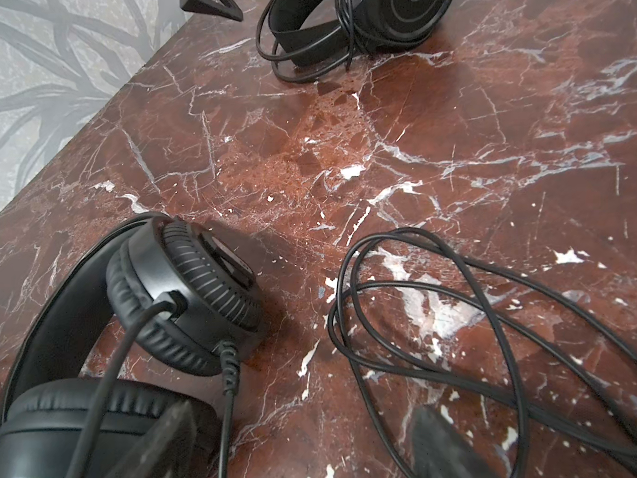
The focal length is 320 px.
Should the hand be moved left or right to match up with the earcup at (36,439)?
left
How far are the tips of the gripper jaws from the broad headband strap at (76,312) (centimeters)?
25.9 cm
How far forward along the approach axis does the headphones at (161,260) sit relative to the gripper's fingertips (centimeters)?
7.6 cm
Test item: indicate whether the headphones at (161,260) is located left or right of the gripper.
left
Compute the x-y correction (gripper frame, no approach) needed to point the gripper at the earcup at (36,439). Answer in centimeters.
left: 10.8 cm, then down: 4.3 cm
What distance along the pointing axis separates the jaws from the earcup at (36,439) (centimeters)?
2.2 cm
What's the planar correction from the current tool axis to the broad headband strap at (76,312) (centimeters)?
left: 18.7 cm, then down: 8.9 cm
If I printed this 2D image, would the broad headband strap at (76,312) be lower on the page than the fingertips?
no
